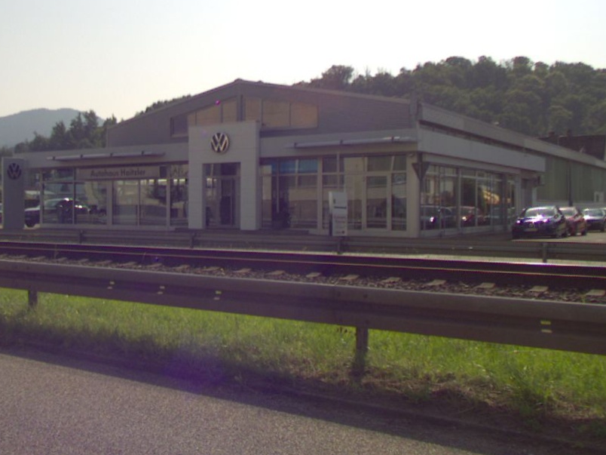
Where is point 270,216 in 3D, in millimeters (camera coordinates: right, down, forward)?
(-1434, -447, 32156)

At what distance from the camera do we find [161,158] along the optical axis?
112 ft

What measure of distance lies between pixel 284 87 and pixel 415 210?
7578 mm

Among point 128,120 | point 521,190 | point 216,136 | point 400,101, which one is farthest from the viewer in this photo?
point 521,190

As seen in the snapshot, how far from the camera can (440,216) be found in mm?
32324

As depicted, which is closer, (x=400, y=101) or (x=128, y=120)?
(x=400, y=101)

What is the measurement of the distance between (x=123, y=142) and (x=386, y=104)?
13713 millimetres

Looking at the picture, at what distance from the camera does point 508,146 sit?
138ft

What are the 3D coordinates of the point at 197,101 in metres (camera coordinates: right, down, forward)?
(-4.93, -5.70, 34.48)

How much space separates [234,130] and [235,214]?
12.7 feet

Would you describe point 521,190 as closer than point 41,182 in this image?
No

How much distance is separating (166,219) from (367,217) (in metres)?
10.0

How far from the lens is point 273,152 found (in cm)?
3142

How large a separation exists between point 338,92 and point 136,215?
1193 cm

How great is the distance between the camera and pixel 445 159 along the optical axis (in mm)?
31976

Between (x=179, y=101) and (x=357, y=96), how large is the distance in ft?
29.7

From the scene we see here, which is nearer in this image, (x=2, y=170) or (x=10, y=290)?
(x=10, y=290)

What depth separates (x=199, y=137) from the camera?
32786 millimetres

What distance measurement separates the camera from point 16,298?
28.7 ft

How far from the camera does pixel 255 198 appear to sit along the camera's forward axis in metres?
31.7

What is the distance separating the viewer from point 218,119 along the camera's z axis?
37325 mm

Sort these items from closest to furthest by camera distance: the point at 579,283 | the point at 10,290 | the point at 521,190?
1. the point at 10,290
2. the point at 579,283
3. the point at 521,190

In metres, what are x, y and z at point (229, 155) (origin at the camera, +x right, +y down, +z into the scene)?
(-3.16, -3.00, 32.04)
